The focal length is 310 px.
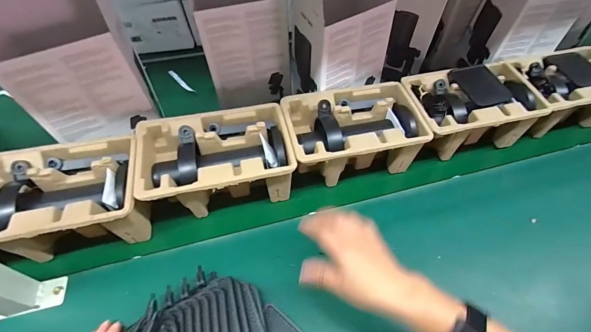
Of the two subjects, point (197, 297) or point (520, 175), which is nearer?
point (197, 297)

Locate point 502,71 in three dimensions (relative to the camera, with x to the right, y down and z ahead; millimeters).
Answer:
(407, -186, 595)

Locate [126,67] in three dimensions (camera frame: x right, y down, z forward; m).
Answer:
(-0.250, -0.145, 0.481)

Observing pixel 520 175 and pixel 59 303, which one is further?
pixel 520 175

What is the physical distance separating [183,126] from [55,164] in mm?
188

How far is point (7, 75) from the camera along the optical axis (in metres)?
0.423

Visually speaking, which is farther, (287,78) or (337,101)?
(287,78)

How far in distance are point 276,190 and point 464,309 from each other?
1.014 ft

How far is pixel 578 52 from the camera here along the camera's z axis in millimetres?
641

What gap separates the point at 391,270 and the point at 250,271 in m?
0.218

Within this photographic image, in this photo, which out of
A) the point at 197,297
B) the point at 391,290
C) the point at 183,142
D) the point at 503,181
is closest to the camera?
the point at 391,290

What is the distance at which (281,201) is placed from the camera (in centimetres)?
54.8

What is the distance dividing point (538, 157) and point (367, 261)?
19.25 inches

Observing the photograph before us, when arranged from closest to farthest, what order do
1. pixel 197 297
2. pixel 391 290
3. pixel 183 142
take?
pixel 391 290 → pixel 197 297 → pixel 183 142

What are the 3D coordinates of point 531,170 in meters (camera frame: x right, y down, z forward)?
(0.453, 0.009, 0.575)

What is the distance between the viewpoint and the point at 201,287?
1.434 feet

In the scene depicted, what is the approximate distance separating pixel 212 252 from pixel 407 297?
28.3cm

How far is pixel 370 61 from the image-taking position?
1.908 ft

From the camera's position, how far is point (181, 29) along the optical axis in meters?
0.743

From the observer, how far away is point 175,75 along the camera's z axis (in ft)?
2.431

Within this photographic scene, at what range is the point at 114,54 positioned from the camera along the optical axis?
1.505 feet

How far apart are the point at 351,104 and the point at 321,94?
56 millimetres

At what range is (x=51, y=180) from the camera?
1.546 feet
